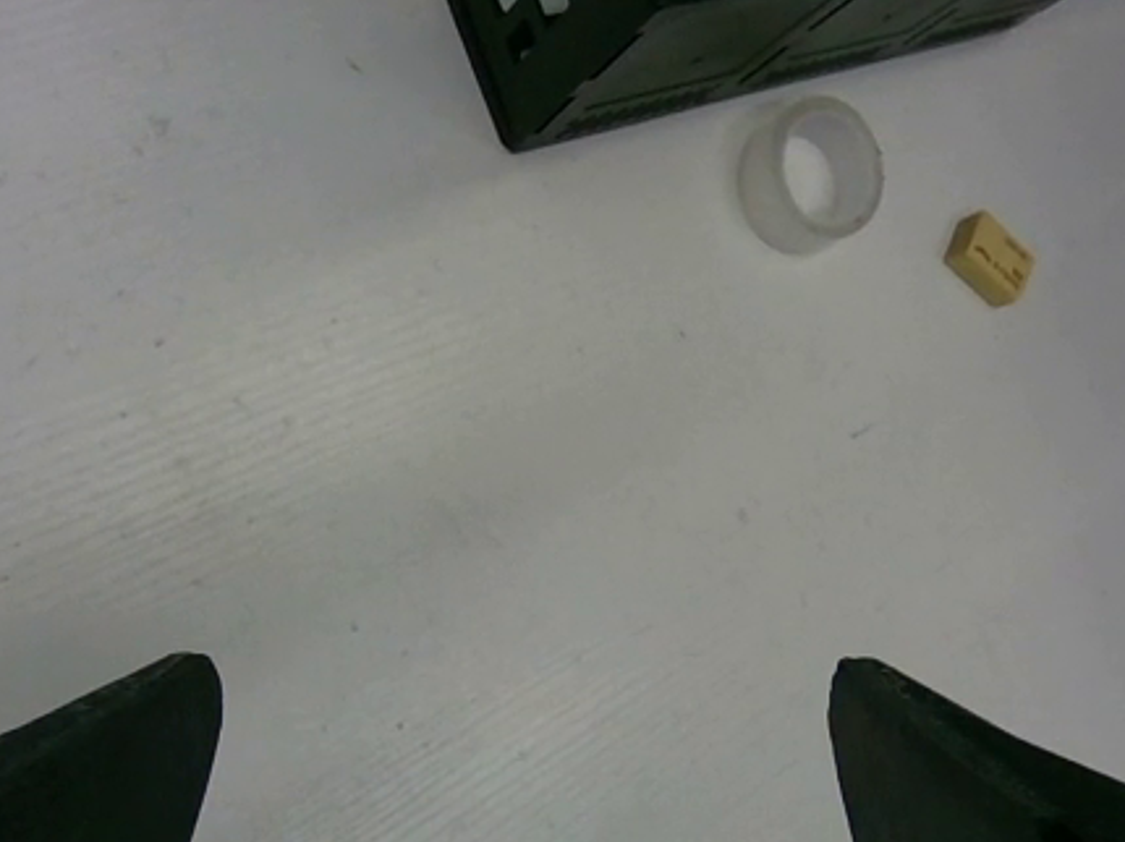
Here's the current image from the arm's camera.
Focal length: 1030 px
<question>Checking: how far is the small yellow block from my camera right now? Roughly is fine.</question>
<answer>roughly 39 cm</answer>
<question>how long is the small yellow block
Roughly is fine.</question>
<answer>roughly 4 cm</answer>
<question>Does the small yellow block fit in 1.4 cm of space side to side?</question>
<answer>no</answer>
